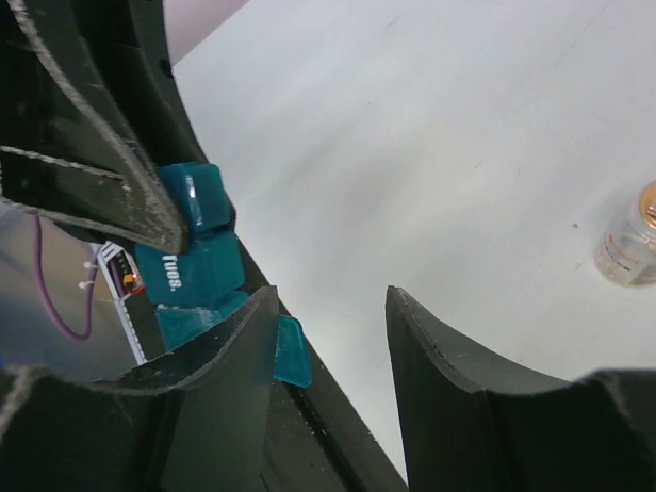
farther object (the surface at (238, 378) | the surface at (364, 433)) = the surface at (364, 433)
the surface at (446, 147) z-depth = 42.8 cm
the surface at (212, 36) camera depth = 65.1 cm
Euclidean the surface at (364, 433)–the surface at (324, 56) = 45.2 cm
